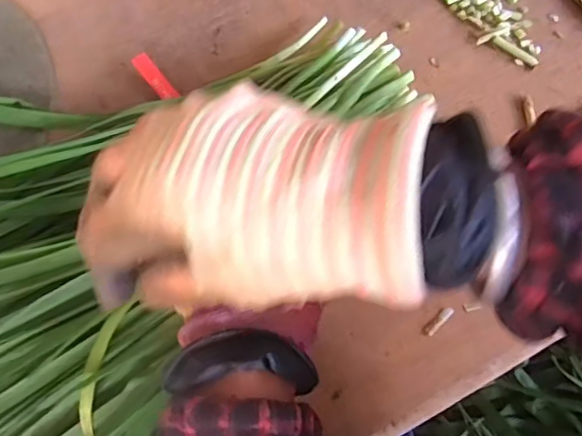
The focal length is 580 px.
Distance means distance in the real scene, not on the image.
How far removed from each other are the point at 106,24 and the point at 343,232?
319 millimetres

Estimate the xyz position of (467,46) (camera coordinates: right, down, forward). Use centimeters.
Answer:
(12.8, -12.5, 40.5)

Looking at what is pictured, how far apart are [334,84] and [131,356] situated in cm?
18.5

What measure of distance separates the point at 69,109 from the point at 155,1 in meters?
0.10

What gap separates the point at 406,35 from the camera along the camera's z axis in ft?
1.34

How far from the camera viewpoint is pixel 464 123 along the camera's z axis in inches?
7.85

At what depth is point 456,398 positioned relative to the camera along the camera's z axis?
1.243 feet

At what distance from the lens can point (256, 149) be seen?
195mm

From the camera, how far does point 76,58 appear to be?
417 mm

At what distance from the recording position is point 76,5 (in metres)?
0.43

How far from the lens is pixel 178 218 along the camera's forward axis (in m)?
0.19

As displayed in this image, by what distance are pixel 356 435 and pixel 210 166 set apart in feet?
0.75

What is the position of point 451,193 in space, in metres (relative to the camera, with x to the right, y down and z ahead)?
(0.051, -0.008, 0.182)

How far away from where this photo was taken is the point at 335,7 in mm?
413

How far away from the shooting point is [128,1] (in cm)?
42.5

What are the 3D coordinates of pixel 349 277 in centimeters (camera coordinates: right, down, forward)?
(1.9, 1.9, 19.0)
